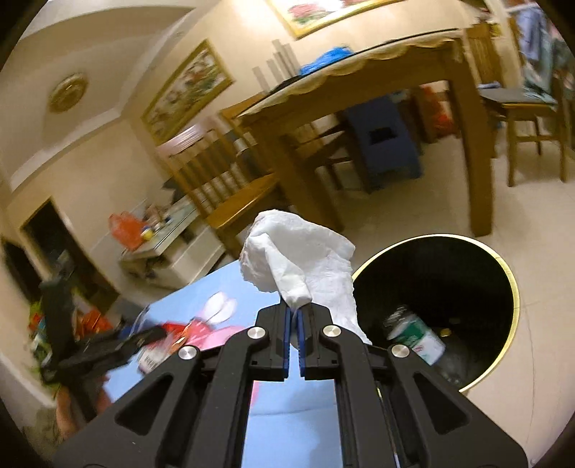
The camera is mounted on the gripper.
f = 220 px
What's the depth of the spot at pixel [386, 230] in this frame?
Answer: 103.8 centimeters
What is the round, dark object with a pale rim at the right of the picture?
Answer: An open bin or bucket
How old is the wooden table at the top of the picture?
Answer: The photo can't show how old the table is.
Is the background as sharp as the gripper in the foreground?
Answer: No, the background is blurrier than the gripper.
